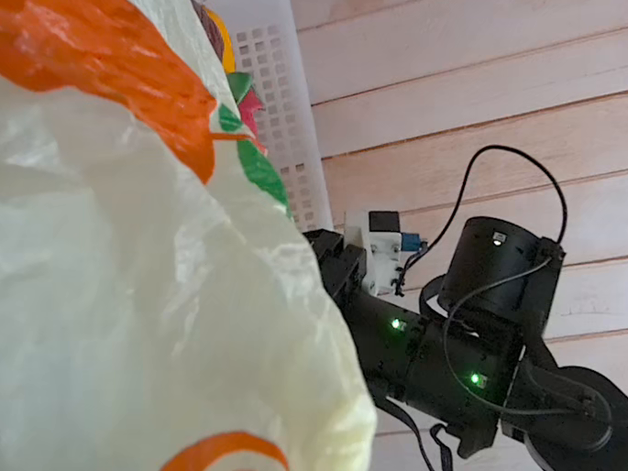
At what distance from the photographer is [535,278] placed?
1.300 ft

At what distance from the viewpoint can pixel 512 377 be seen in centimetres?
37.5

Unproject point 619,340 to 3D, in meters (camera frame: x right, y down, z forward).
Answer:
(0.291, 0.094, 0.598)

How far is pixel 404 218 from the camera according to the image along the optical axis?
62.0 centimetres

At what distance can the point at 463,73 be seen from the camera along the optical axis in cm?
58.7

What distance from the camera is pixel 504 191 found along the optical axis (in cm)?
59.7

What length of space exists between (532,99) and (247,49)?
0.876 ft

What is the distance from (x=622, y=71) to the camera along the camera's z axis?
56.0cm

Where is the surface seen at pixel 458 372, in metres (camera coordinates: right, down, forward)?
(0.089, 0.080, 0.384)

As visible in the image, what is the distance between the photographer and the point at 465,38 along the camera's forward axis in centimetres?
58.1

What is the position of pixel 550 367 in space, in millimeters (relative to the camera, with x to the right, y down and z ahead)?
(142, 75, 378)

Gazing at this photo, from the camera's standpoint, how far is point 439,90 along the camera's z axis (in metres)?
0.593

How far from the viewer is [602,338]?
601 mm
